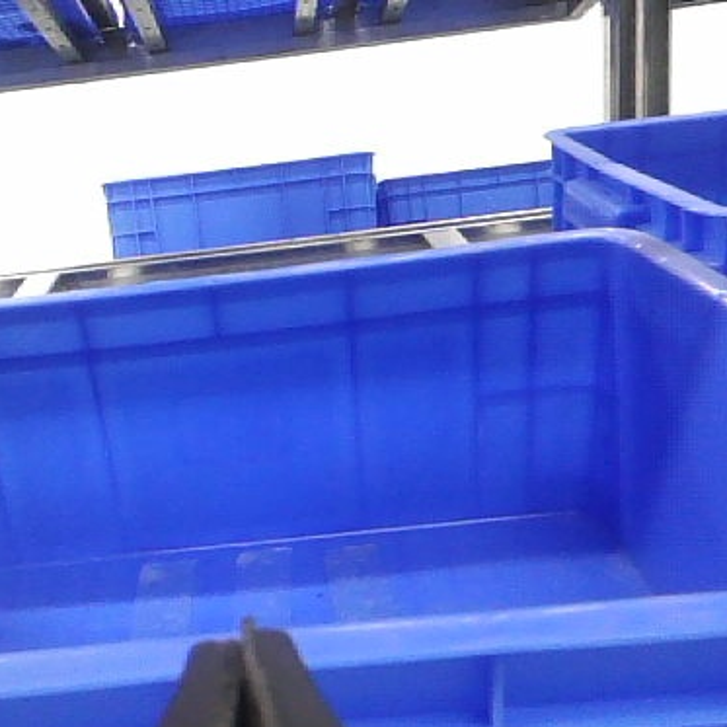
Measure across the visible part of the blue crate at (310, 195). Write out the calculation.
True span ≈ 42.9 cm
Opposite edges: (110, 221), (373, 190)
Span in pixels = √((373 − 110)² + (221 − 190)²) = 265 px
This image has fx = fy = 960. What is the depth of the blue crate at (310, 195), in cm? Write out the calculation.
Distance from the camera = focal length × true span / span in pixels = 960 × 42.9 / 265 = 155.4 cm
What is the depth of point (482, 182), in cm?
189.0
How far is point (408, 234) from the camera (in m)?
1.18
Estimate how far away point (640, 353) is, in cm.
46.0
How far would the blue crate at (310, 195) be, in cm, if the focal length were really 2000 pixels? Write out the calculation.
Distance from the camera = focal length × true span / span in pixels = 2000 × 42.9 / 265 = 323.8 cm
